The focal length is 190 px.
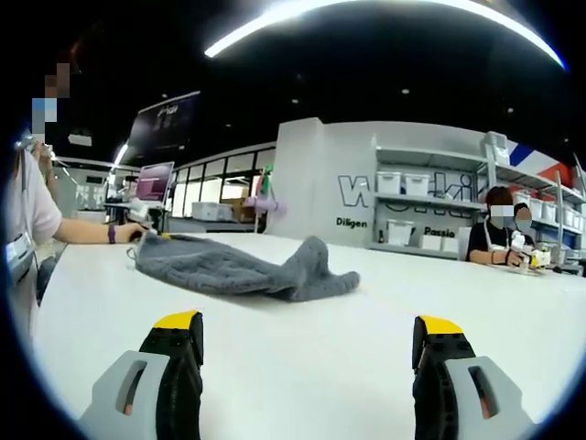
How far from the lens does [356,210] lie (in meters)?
2.736

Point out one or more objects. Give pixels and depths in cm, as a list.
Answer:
- table [366,348]: 15.6 cm

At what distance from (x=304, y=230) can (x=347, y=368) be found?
2.792 m

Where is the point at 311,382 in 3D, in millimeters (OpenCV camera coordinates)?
(5, 112, 109)

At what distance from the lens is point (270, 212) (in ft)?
10.257

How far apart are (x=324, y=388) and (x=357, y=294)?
0.737 feet

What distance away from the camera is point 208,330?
0.157 m

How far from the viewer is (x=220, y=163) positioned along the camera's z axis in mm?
4835

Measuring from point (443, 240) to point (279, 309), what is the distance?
2185 mm

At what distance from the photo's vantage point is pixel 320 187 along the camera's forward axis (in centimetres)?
294.9

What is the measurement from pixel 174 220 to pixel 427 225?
146.78 inches

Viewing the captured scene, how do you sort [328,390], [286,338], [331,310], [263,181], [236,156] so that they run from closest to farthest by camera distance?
[328,390]
[286,338]
[331,310]
[263,181]
[236,156]

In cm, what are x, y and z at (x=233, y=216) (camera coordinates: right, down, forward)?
(-119.0, -21.9, 304.4)

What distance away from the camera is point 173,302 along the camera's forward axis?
0.190 m

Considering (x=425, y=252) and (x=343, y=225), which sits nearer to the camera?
(x=425, y=252)

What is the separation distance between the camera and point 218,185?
484.2cm

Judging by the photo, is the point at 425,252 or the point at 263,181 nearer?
the point at 425,252

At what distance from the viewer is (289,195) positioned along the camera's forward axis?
118.21 inches
